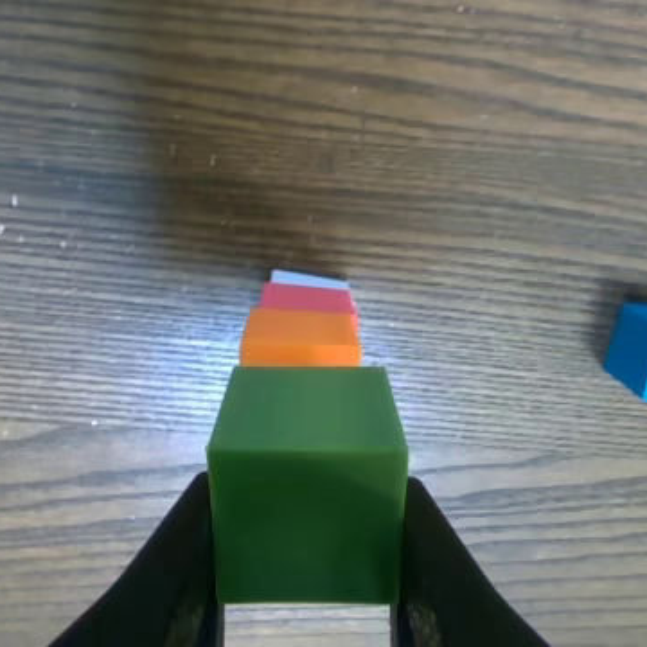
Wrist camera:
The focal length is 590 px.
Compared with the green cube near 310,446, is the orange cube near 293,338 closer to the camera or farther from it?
farther

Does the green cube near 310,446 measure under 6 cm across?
yep

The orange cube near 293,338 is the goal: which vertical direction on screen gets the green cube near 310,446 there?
up

